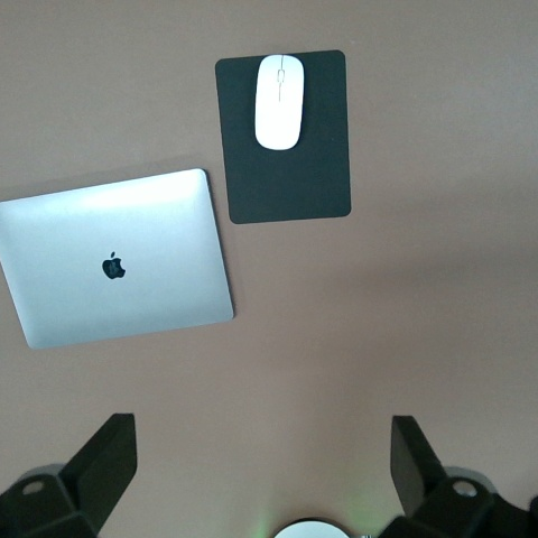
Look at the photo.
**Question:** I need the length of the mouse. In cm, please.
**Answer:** 11.3 centimetres

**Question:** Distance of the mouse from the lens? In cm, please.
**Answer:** 53.2 centimetres

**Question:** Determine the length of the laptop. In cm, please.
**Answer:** 30.5 centimetres

